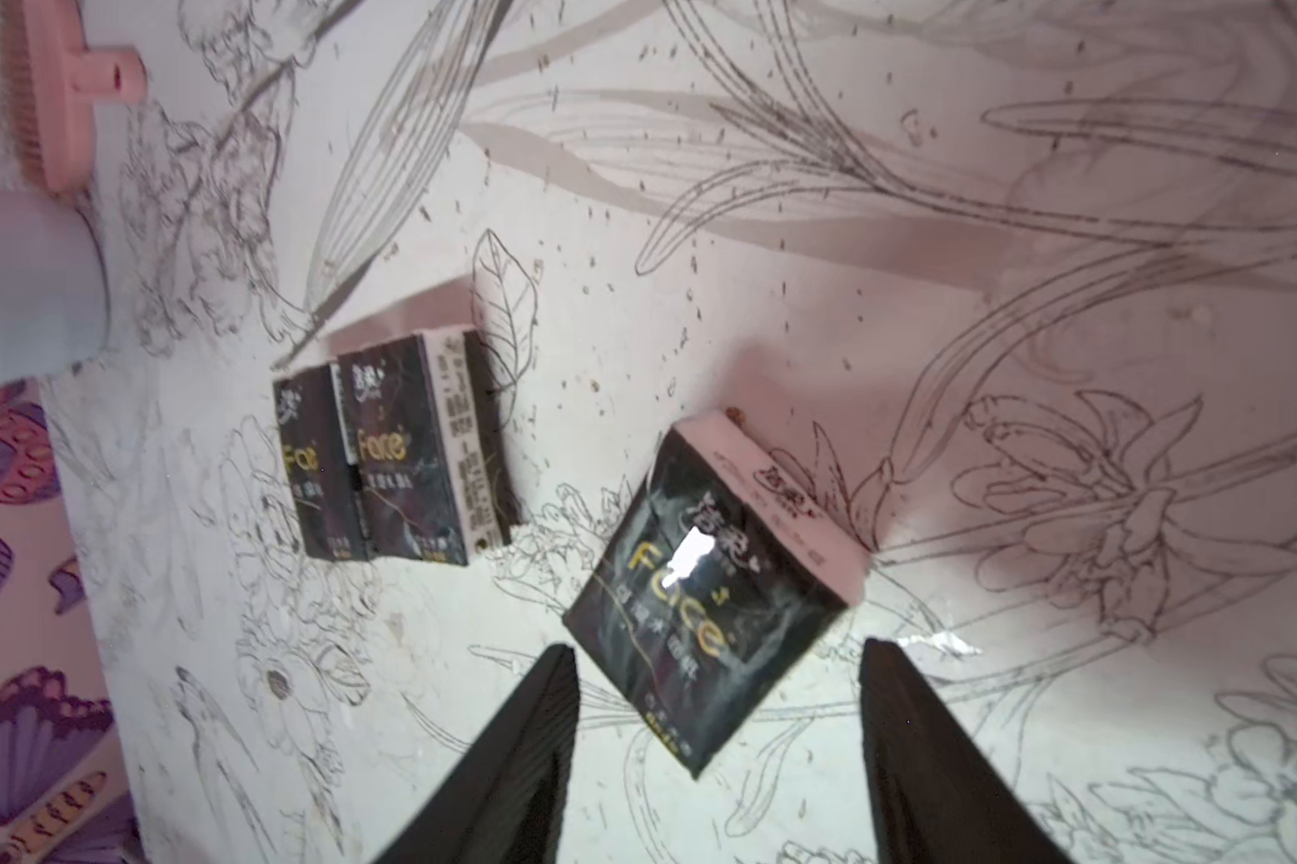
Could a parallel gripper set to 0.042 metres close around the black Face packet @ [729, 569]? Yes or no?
no
